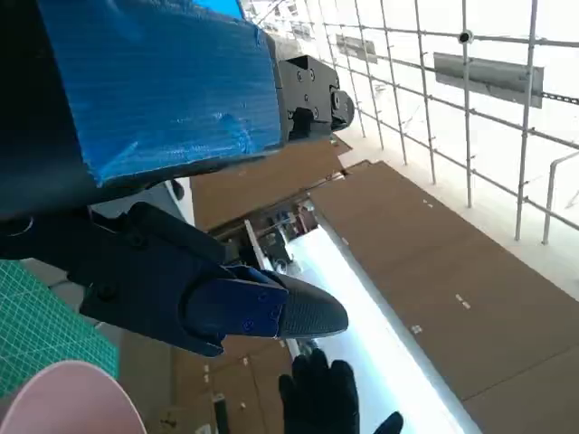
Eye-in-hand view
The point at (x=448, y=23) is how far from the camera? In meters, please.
2.90m

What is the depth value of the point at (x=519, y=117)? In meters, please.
2.63m

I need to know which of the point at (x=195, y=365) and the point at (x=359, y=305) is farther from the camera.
the point at (x=359, y=305)

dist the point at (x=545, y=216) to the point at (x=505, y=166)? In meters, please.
0.50m

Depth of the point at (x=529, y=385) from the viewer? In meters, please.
1.65m

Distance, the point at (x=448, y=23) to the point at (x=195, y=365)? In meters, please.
3.27m

